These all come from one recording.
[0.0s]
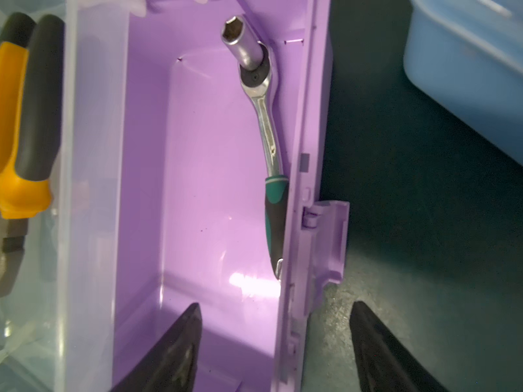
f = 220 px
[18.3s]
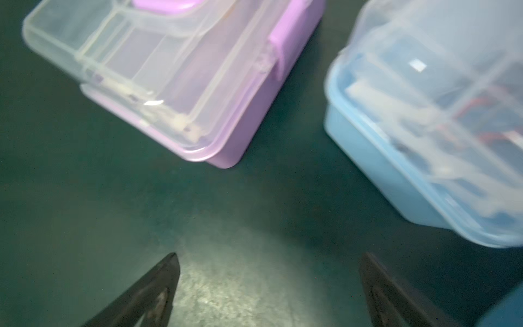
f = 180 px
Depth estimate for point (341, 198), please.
0.198 m
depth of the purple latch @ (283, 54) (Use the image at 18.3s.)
0.166 m
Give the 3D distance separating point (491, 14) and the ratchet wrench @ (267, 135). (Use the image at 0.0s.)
0.110 m
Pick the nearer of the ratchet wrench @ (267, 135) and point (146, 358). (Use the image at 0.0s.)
point (146, 358)
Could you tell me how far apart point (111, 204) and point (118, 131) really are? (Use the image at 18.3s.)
0.094 m
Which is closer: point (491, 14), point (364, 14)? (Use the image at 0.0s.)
point (491, 14)
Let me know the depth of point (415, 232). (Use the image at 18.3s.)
0.182 m
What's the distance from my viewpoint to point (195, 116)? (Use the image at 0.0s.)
0.183 m
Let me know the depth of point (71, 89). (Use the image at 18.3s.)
0.286 m
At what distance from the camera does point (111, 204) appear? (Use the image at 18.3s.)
0.227 m
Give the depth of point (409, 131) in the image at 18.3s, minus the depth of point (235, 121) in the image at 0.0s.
-0.050 m
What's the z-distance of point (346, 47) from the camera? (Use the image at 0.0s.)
0.144 m
